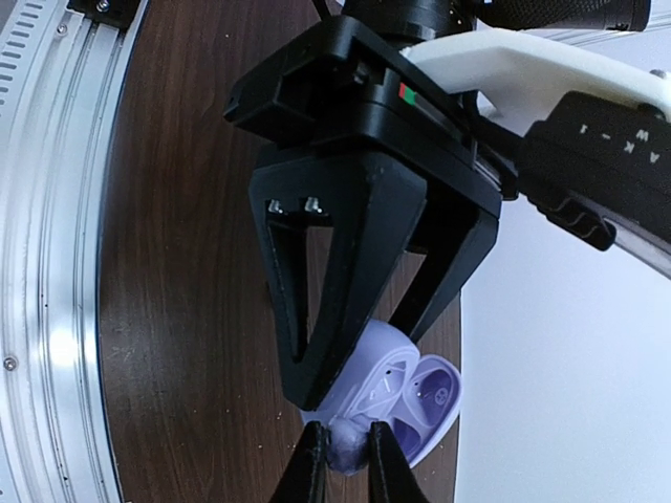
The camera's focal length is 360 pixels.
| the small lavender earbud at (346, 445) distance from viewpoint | 9.0 cm |
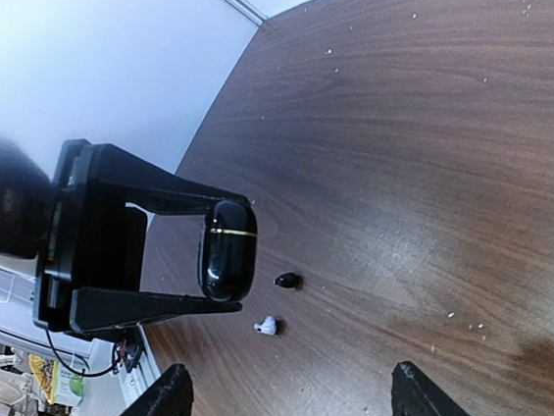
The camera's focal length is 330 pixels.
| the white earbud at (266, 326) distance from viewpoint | 29.4 cm |
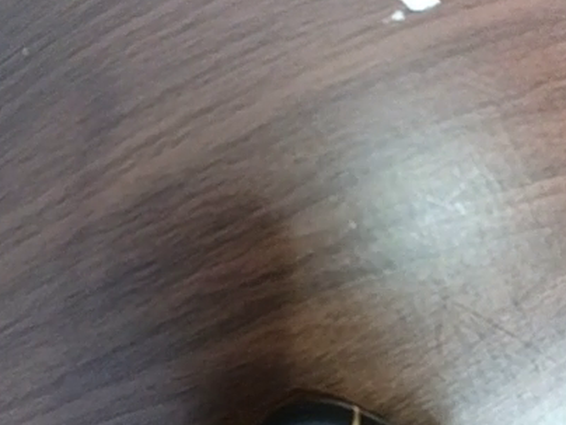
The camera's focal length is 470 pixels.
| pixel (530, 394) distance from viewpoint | 8.8 cm |
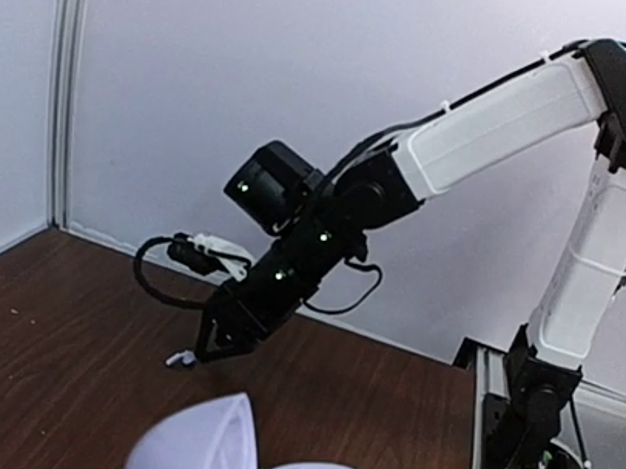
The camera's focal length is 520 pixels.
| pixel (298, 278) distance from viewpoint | 47.6 cm |
